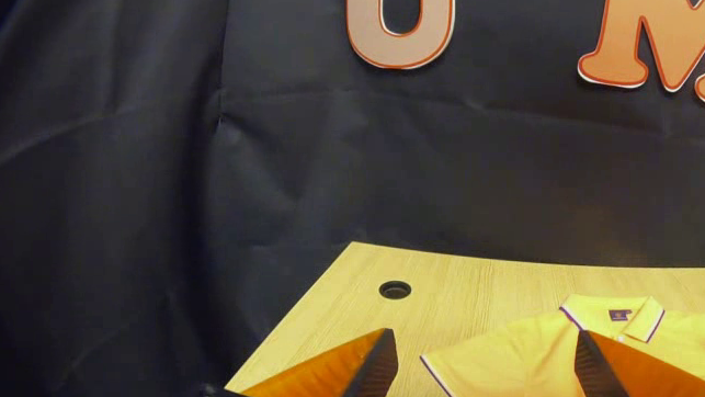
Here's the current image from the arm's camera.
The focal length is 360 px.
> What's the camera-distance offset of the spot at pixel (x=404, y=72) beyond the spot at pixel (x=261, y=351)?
16.1cm.
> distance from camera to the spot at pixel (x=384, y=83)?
64.9cm.
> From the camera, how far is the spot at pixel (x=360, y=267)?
70.1cm.
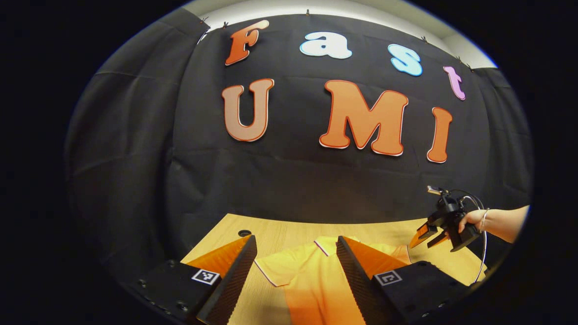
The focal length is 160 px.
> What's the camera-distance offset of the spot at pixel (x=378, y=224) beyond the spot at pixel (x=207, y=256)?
56.0cm.
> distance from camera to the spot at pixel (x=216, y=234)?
53.5cm.
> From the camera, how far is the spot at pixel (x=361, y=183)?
64.1cm.
